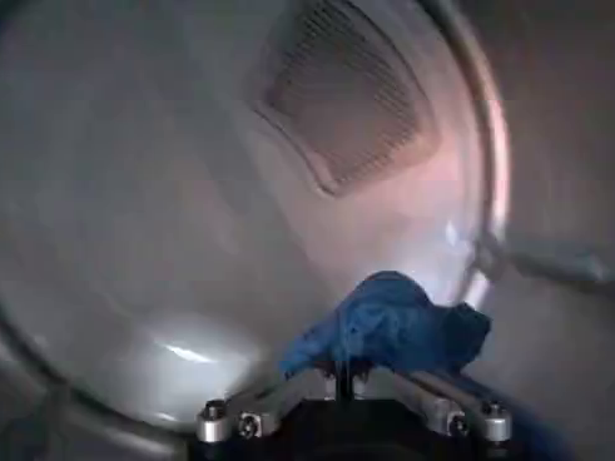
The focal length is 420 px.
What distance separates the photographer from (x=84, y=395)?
0.484 m

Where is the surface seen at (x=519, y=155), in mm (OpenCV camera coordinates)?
(248, -87, 478)

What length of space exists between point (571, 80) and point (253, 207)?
0.364 m

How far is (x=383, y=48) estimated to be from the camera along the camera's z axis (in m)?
0.488

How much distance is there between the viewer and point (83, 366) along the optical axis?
0.486 m

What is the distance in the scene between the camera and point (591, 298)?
1.275 feet

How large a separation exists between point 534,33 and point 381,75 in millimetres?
164

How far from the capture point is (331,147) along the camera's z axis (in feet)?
1.657

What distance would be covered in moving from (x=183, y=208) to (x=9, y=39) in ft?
0.765

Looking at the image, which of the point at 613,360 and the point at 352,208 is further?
the point at 352,208

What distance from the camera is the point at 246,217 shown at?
0.507m

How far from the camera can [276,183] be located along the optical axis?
506mm

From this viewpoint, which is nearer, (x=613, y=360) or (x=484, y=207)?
(x=613, y=360)

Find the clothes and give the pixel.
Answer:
[395,320]

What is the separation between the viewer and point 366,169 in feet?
1.681

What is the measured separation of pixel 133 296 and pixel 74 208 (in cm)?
12.2

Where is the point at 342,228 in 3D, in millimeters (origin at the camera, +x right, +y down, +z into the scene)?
(44, -2, 519)

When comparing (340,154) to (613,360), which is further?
(340,154)
